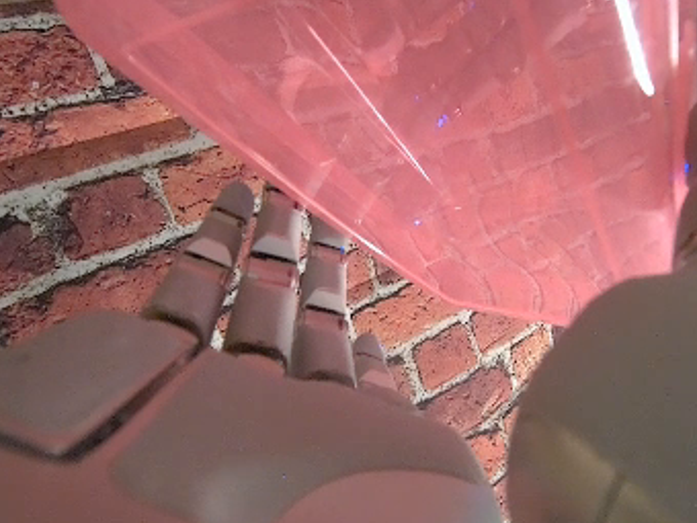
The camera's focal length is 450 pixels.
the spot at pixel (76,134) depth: 436 mm
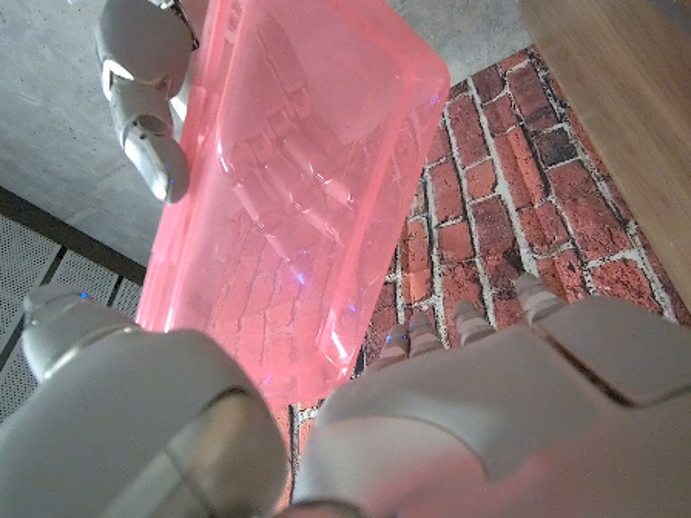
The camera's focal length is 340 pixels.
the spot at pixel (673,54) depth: 280 mm
